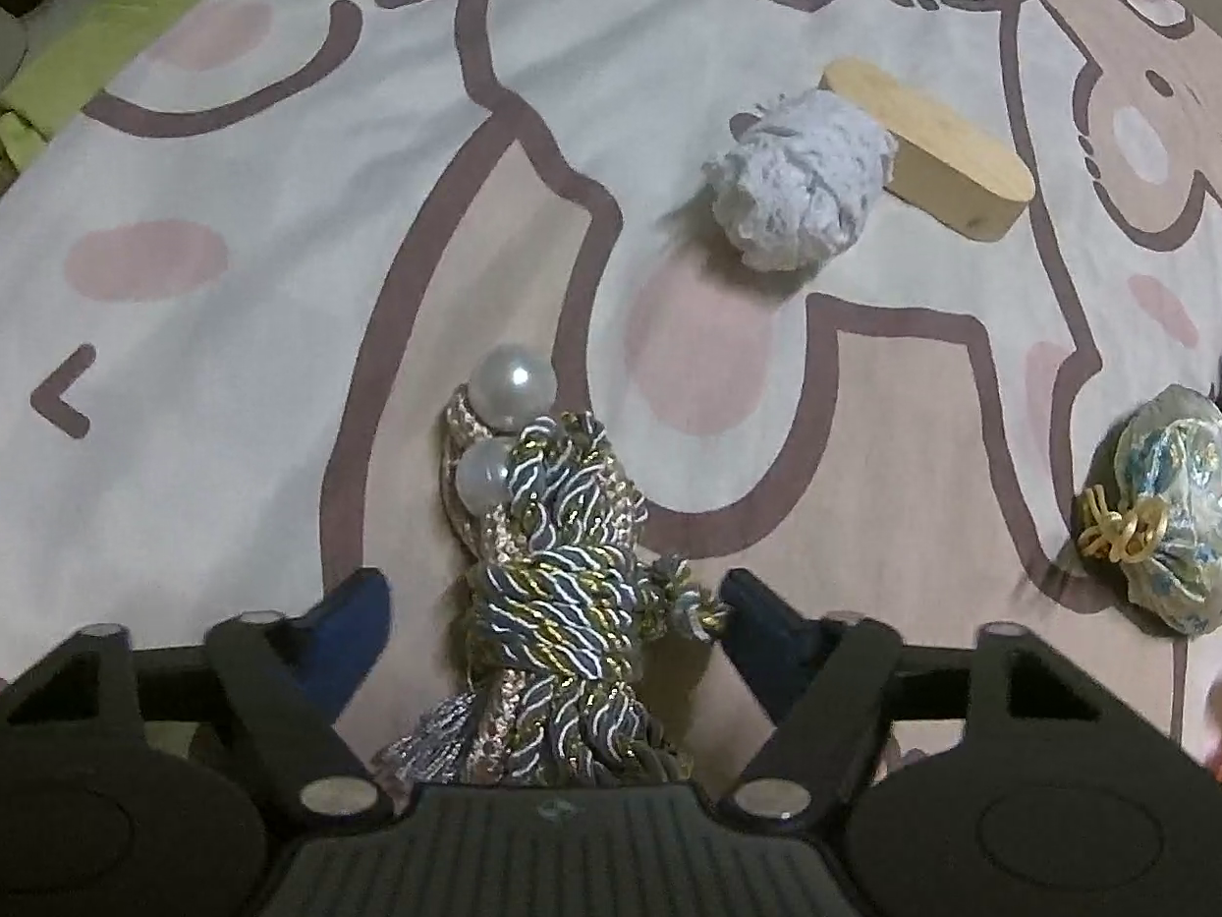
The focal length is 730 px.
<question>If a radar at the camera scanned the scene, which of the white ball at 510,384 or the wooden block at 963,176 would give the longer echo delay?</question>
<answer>the wooden block</answer>
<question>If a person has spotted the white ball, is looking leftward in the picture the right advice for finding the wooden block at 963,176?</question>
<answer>no</answer>
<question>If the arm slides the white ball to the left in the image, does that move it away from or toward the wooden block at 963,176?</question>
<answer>away from</answer>
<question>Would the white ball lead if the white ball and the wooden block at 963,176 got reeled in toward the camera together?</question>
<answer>yes</answer>
